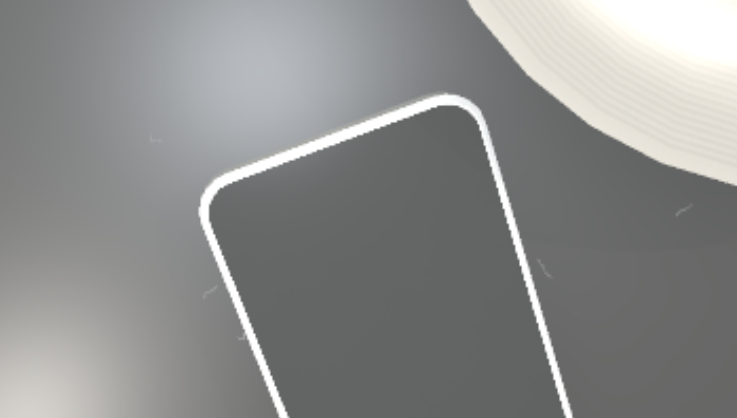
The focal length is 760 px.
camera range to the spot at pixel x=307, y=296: 18.4 centimeters
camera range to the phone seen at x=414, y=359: 19.4 centimeters
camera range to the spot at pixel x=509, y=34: 16.3 centimeters
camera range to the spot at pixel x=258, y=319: 18.3 centimeters
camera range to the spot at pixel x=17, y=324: 18.1 centimeters
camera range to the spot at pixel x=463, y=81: 18.5 centimeters
